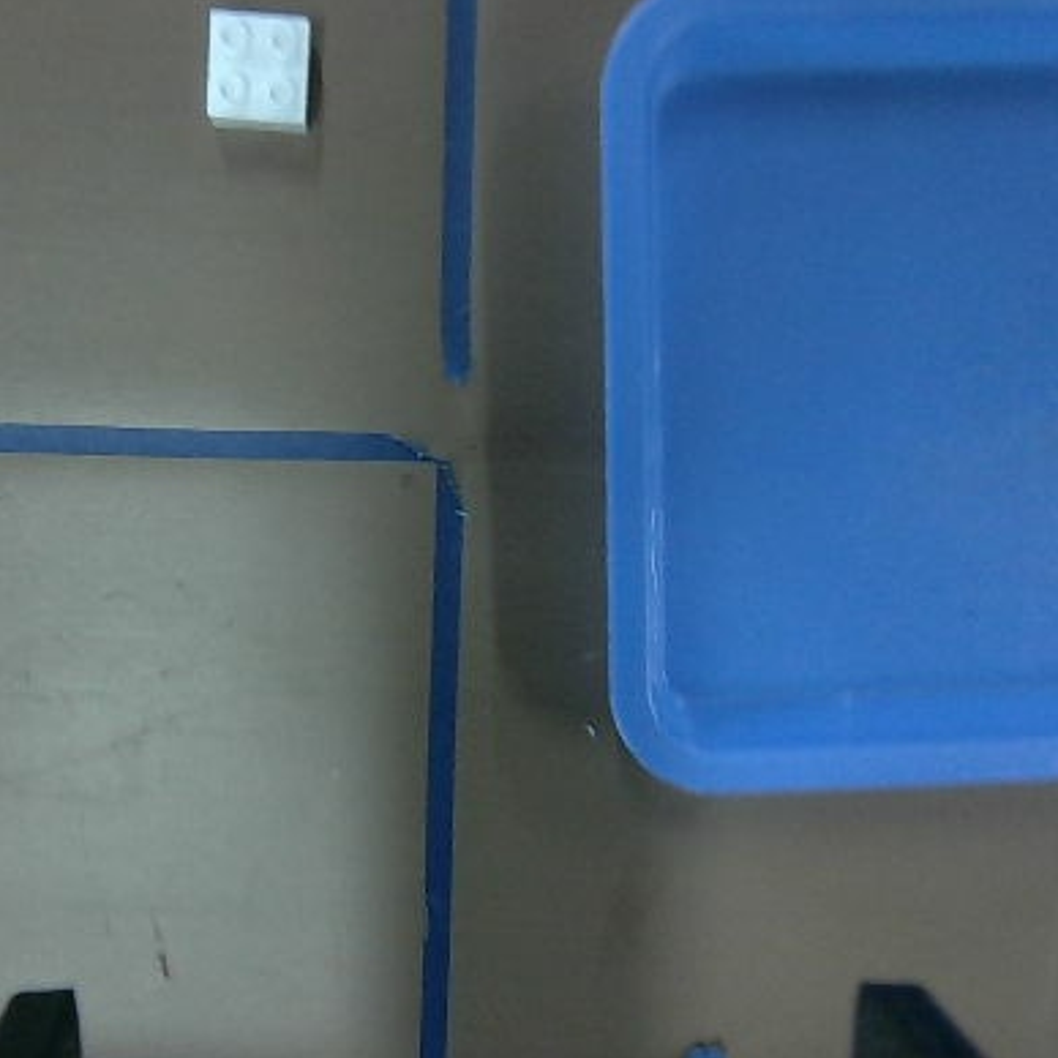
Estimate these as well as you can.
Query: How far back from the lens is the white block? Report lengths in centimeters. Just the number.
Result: 41.6
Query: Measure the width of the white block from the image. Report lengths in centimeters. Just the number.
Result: 3.2
